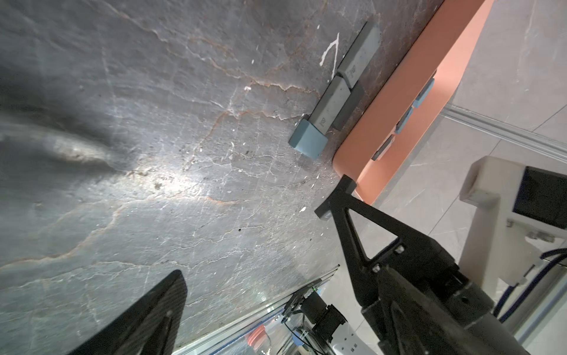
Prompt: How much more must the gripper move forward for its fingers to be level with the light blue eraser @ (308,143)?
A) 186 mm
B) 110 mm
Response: B)

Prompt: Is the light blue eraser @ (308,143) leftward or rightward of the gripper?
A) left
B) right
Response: B)

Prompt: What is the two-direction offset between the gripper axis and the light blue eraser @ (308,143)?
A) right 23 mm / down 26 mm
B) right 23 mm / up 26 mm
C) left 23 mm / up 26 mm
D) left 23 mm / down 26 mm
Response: B)

